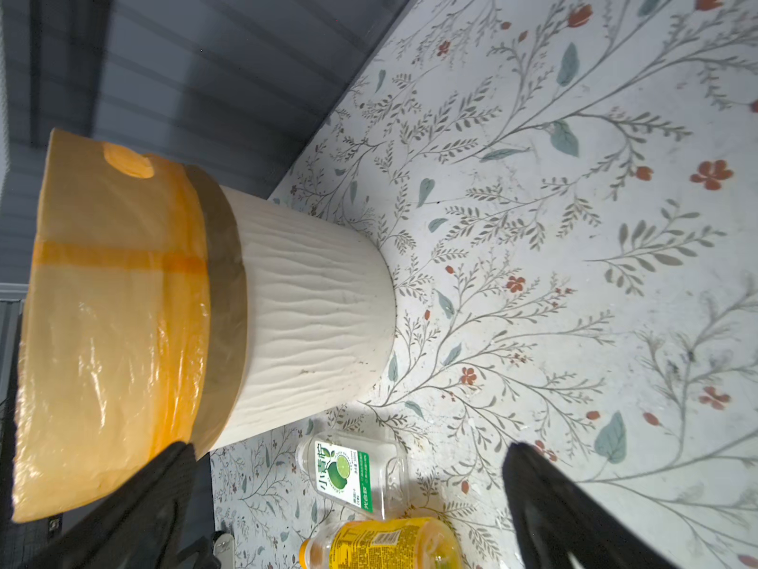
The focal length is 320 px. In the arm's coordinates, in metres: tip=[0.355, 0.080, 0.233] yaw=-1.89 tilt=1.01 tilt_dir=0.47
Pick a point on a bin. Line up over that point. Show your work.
Bin: at (305, 305)
Spot straight below the gripper: (565, 385)
Gap right in the image ≈ -0.150 m
Gap up in the image ≈ 0.059 m
Image right, in the arm's axes = (cos(yaw), sin(yaw)) = (cos(-1.89), sin(-1.89)) = (-0.314, -0.949)
Image up, in the arm's axes = (-sin(yaw), cos(yaw)) = (0.949, -0.314)
Move = gap right × image right + gap up × image up = -0.150 × (-0.314, -0.949) + 0.059 × (0.949, -0.314) = (0.103, 0.124) m
Goal = tip + move = (0.355, 0.080) + (0.103, 0.124) = (0.458, 0.204) m
Length of the move = √(0.103² + 0.124²) = 0.161 m
Lined up already (within 0.02 m)? 0.161 ≥ 0.02, so no
